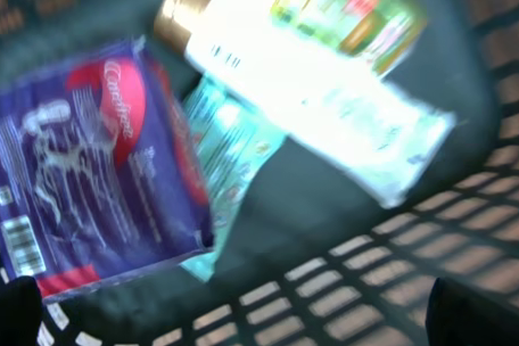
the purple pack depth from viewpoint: 0.201 meters
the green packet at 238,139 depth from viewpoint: 0.256 meters
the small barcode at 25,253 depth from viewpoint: 0.205 meters
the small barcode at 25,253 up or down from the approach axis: down
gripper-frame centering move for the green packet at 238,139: right 0.007 meters, down 0.024 meters
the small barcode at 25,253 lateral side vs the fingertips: left
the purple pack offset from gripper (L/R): left 0.082 meters
